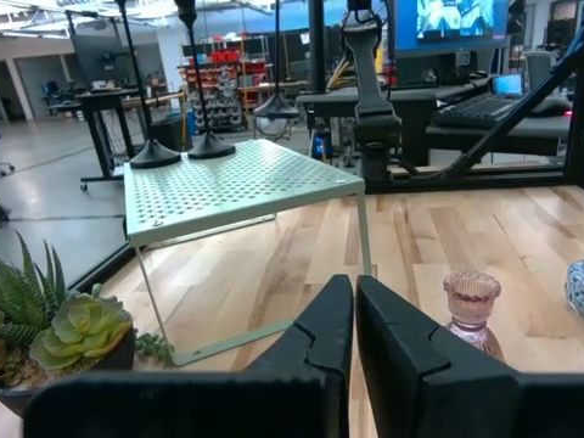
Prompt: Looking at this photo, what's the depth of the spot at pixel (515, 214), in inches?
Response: Around 23.7 inches

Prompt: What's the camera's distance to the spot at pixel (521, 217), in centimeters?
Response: Around 59.1 centimeters

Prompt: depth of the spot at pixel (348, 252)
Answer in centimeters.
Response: Around 55.4 centimeters

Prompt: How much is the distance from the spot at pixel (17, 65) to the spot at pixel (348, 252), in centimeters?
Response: Around 506.4 centimeters

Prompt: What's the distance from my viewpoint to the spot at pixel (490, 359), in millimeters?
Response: Around 60 millimeters

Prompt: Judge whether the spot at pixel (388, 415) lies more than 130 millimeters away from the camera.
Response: No

